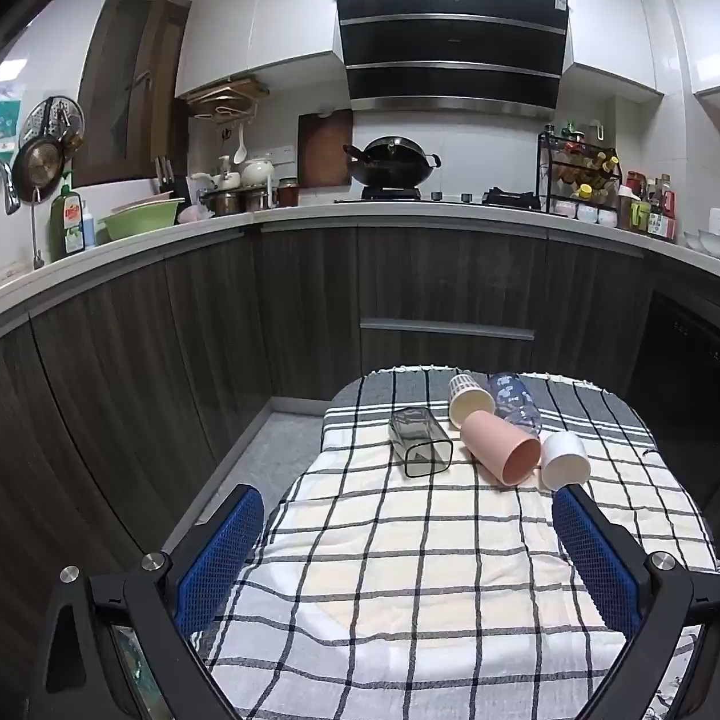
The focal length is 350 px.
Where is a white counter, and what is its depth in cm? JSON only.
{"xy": [412, 214], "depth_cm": 94.1}
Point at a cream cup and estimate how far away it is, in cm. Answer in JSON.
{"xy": [470, 399], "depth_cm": 52.8}
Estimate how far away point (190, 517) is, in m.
0.813
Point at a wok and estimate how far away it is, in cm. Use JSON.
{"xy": [392, 160], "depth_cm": 100.6}
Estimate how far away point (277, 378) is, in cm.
129.6
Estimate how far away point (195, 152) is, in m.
1.201
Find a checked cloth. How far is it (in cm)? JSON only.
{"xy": [412, 571], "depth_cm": 32.5}
